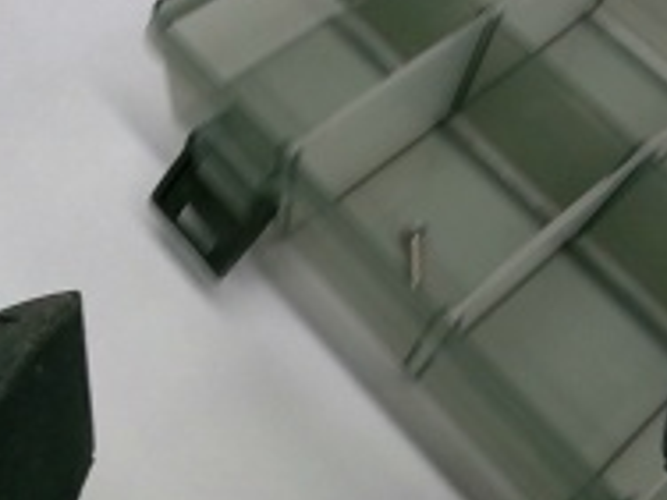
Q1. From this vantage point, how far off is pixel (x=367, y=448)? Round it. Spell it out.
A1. eighteen centimetres

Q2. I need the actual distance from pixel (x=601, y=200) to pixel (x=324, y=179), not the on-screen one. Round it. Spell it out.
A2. six centimetres

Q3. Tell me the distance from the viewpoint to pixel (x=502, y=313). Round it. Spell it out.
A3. twenty centimetres

